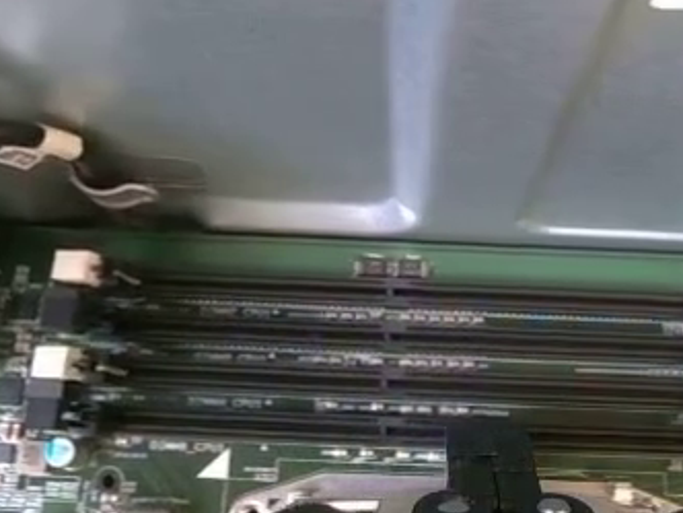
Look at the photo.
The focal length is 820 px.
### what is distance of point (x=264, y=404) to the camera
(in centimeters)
18.4 cm

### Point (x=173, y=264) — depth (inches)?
7.6 in

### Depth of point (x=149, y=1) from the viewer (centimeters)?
10.7 cm

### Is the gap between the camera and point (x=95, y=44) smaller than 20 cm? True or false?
true

